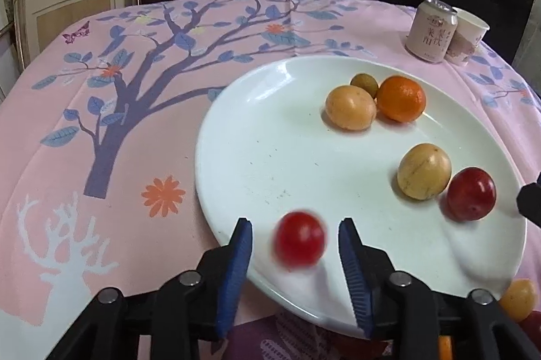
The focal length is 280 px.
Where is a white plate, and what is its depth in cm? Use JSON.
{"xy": [253, 150], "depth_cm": 20.5}
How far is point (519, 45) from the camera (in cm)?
107.1
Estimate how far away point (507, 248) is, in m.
0.15
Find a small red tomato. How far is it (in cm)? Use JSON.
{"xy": [299, 239], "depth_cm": 13.2}
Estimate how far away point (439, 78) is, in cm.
34.3
